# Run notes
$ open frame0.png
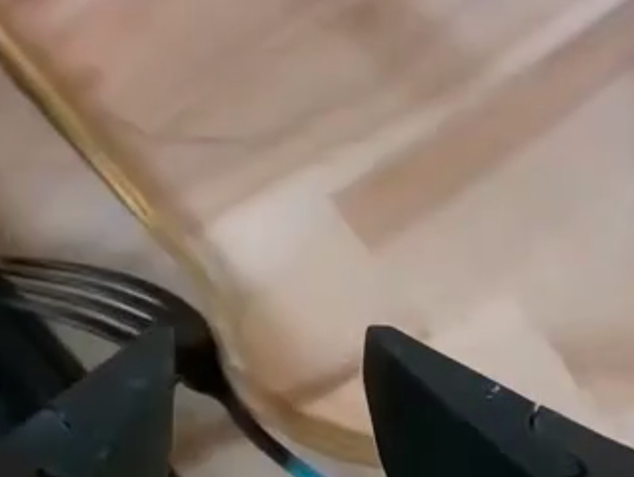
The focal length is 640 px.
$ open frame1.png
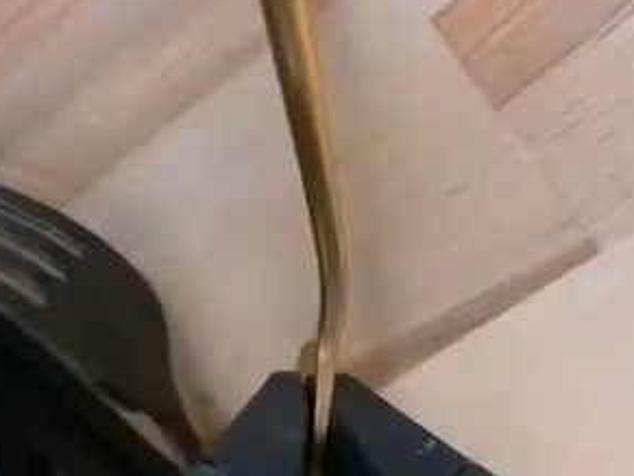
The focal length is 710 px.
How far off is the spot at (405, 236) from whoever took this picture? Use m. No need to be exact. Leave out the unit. 0.11
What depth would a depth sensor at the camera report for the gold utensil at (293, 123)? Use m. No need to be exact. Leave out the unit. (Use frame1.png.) 0.10
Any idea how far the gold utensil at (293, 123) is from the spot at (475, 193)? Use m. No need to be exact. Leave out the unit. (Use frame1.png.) 0.03
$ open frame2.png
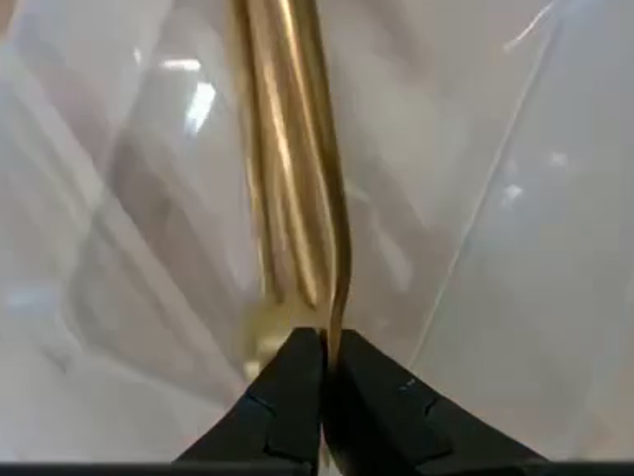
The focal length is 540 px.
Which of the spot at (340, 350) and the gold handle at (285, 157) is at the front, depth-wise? spot at (340, 350)
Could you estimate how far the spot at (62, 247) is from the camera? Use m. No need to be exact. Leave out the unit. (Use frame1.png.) 0.11
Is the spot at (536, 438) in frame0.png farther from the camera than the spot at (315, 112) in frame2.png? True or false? false
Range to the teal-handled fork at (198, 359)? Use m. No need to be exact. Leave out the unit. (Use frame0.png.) 0.17
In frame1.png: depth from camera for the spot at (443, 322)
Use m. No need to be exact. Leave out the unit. 0.12
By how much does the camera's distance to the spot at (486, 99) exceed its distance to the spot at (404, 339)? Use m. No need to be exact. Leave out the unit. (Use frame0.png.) 0.05
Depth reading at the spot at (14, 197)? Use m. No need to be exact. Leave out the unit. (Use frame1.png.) 0.11
